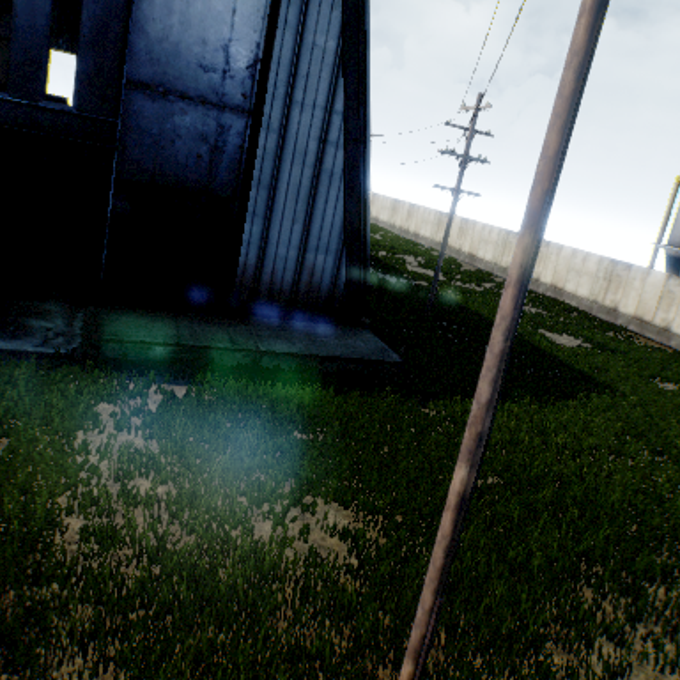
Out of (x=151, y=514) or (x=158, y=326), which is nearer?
(x=151, y=514)

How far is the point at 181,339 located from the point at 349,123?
8.40 m

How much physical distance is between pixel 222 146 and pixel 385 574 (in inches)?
499

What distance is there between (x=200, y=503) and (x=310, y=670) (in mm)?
3396

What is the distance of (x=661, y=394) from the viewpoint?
67.1ft

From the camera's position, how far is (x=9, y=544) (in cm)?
749

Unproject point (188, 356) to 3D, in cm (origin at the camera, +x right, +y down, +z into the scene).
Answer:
(-387, 37, 1456)

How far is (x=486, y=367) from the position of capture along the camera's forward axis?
17.6ft

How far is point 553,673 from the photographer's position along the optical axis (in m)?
7.39

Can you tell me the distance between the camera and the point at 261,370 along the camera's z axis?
14670 millimetres

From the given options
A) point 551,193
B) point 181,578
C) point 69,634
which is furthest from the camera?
point 181,578

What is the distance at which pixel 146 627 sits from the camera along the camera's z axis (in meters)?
6.70

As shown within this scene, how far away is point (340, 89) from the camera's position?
16.7 metres

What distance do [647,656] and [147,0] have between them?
57.2 ft

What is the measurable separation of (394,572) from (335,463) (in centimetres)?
290

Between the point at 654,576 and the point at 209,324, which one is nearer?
the point at 654,576

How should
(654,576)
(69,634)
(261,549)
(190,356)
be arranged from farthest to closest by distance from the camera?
(190,356) → (654,576) → (261,549) → (69,634)

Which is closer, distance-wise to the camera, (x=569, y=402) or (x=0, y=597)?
(x=0, y=597)

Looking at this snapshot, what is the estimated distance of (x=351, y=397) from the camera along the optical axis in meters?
14.4

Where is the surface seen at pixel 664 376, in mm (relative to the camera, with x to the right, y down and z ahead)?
(13081, 1367, 22982)

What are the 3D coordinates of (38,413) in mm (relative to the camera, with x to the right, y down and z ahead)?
(-5607, 1316, 10674)

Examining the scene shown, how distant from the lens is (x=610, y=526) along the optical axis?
10456 mm

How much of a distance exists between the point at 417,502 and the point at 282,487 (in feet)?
7.89
